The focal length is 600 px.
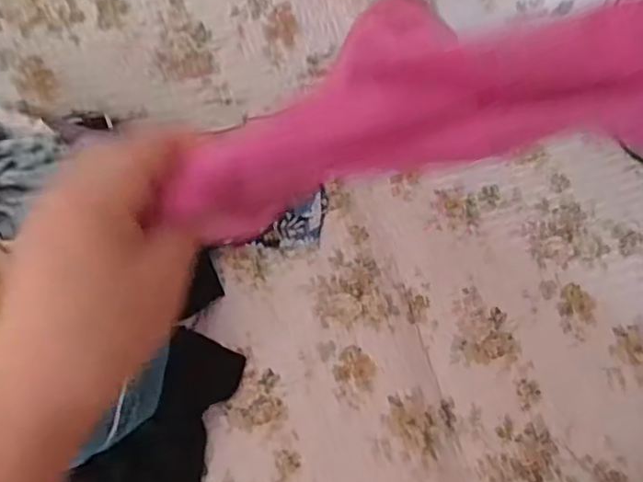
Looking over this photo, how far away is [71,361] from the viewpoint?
231 millimetres

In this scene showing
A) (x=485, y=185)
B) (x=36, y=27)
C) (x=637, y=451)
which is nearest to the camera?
(x=637, y=451)

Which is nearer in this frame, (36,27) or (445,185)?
(36,27)

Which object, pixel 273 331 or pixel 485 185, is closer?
pixel 273 331

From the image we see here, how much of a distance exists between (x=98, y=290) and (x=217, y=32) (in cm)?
55.5

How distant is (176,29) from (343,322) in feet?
1.30

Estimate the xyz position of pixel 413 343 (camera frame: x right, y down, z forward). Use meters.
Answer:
(0.114, 0.126, 0.731)

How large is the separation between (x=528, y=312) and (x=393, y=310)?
0.17 metres

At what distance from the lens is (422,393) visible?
2.269 feet

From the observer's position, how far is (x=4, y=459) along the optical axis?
0.715 feet

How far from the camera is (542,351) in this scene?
687 mm

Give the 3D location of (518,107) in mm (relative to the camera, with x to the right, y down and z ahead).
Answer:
(107, -73, 312)

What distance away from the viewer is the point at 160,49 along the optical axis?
2.391ft

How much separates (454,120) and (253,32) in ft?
1.60

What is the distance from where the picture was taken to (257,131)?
10.70 inches

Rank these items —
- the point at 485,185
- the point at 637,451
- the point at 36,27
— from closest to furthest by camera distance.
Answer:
1. the point at 637,451
2. the point at 36,27
3. the point at 485,185

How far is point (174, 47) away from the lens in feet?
2.39

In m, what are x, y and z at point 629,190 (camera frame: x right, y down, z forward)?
(0.432, -0.070, 0.787)

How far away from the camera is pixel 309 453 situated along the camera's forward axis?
662 mm

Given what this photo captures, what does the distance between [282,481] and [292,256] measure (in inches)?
10.68

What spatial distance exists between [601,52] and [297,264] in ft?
1.76

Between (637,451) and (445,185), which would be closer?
(637,451)

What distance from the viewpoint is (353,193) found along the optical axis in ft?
2.74
